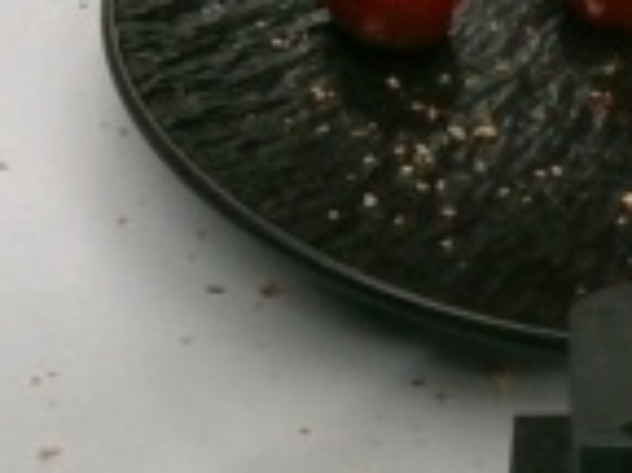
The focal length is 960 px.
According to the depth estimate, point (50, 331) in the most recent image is 7.0 in from the camera.
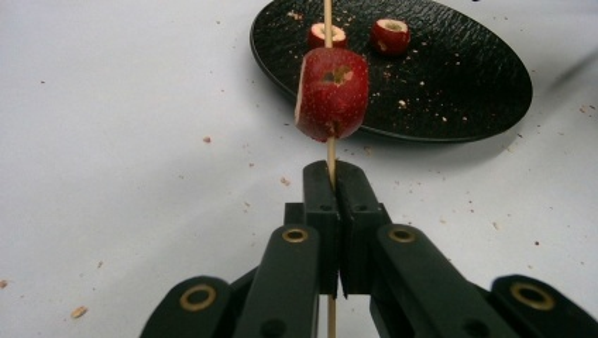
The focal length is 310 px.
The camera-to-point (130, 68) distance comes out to 8.6 in.
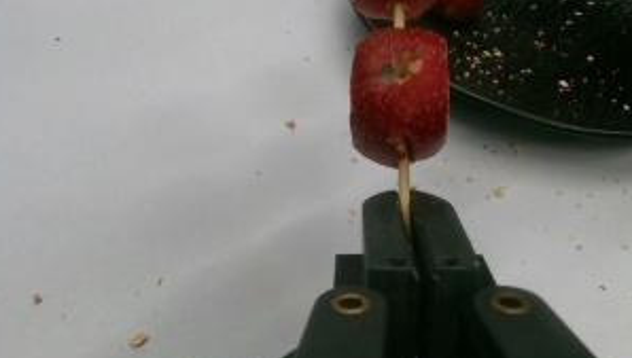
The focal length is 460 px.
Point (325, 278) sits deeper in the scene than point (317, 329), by 3.4 in.
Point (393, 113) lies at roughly 3.1 in from the camera.
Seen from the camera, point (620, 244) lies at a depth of 6.4 in.
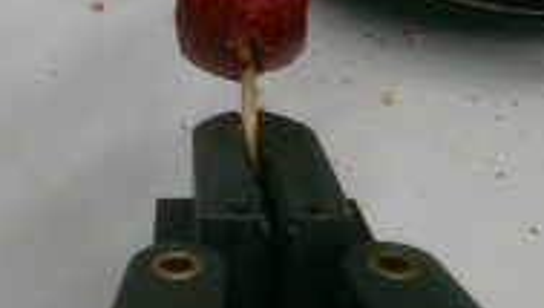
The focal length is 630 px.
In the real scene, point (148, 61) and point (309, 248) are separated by 4.4 in, point to point.
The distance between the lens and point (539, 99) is 7.8 in.
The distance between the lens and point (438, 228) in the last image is 6.4 in.
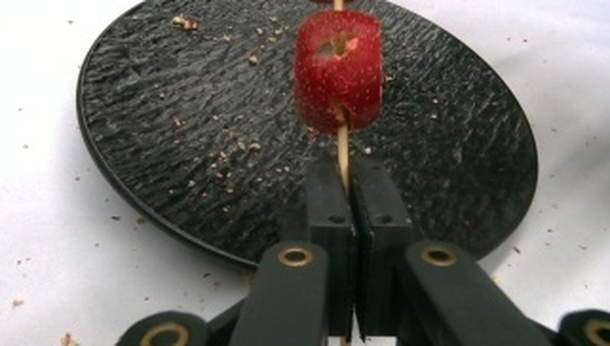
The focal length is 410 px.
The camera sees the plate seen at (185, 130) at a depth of 6.8 in.
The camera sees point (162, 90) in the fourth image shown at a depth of 6.6 in.
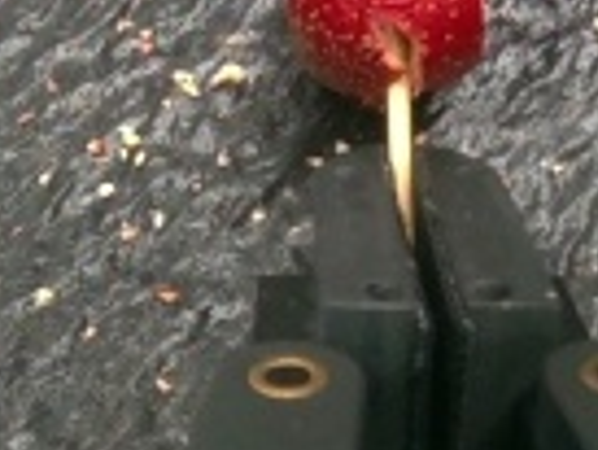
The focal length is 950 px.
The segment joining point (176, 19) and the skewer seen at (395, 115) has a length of 1.6 in.
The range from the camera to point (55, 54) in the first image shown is 9.2 in.
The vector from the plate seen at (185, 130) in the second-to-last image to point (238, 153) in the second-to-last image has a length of 1.0 in.
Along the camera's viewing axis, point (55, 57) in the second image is 8.6 in out.
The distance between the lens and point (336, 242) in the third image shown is 6.3 in.
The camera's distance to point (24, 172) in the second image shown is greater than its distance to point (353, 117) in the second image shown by 2.9 in.
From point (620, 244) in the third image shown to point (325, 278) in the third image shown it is 4.4 in.
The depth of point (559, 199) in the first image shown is 7.1 in.
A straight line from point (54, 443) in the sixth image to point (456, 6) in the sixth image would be 2.4 in long.
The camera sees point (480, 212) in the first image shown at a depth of 6.8 in.
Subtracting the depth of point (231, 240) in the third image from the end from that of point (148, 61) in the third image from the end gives 3.8 in.
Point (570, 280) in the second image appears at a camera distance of 5.9 in.
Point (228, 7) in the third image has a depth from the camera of 10.1 in.
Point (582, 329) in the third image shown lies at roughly 5.5 in from the camera.
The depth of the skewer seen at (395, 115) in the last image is 3.7 in.
